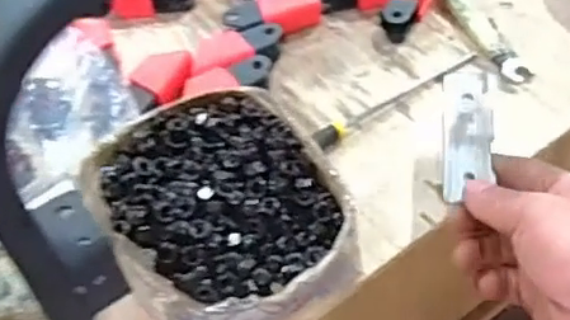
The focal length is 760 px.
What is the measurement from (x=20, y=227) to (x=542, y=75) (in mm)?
468

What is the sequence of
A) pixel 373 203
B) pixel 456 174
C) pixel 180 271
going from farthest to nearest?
pixel 373 203 > pixel 456 174 > pixel 180 271

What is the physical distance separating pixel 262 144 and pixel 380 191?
12.0 centimetres

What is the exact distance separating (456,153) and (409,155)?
74 mm

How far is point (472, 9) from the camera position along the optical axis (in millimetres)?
659

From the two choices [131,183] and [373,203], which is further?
[373,203]

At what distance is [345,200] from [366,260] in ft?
0.264

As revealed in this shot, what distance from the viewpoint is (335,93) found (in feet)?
2.058

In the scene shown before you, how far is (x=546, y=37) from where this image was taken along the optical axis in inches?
25.61

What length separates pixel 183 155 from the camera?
0.499 meters

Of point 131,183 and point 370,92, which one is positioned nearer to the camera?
point 131,183

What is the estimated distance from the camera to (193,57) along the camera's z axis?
2.094 ft

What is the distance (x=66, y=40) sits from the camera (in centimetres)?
62.2

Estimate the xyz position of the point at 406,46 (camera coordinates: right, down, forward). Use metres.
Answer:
(0.107, -0.100, 0.661)

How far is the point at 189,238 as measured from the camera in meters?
0.454

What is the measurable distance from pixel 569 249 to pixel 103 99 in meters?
0.372

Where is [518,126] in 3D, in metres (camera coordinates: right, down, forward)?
(0.186, -0.027, 0.593)

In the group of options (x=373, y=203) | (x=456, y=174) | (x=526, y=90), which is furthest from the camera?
(x=526, y=90)

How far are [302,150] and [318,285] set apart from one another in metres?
0.087

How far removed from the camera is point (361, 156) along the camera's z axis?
584mm

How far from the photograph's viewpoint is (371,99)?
617 mm

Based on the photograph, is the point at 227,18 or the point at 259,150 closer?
the point at 259,150

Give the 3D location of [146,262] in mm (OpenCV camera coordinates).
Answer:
(-79, 59, 448)
